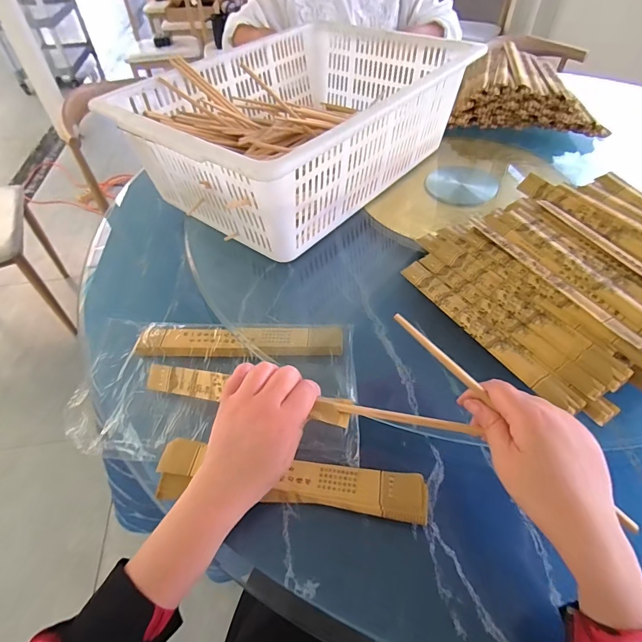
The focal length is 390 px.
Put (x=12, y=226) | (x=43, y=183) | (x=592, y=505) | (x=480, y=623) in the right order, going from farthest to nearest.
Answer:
(x=43, y=183) → (x=12, y=226) → (x=480, y=623) → (x=592, y=505)

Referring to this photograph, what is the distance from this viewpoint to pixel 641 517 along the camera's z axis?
1.198ft

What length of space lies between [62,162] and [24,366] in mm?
1223

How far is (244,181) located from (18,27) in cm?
194.9

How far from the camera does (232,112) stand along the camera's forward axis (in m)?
0.68

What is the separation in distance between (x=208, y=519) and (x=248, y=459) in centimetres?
6.2

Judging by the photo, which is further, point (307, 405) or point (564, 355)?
point (564, 355)

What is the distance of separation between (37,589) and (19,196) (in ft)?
3.71

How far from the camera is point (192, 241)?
0.63 metres

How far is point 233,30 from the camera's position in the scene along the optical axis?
38.97 inches

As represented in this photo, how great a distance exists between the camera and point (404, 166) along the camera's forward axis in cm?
65.7

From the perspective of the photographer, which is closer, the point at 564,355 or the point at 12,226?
the point at 564,355

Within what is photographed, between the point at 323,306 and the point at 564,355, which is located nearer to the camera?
the point at 564,355

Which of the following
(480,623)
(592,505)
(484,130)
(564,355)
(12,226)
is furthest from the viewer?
(12,226)

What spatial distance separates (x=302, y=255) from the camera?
0.58m

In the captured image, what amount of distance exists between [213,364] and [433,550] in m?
0.31

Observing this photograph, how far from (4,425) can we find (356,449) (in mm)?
1352

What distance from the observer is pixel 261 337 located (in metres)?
0.49

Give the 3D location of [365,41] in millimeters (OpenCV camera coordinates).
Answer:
(81, -510, 716)

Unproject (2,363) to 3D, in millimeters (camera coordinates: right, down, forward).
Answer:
(-1090, 144, 1344)

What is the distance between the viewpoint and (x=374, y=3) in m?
0.97

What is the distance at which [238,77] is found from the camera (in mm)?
685

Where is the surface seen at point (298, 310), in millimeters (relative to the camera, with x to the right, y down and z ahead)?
(-35, -17, 618)
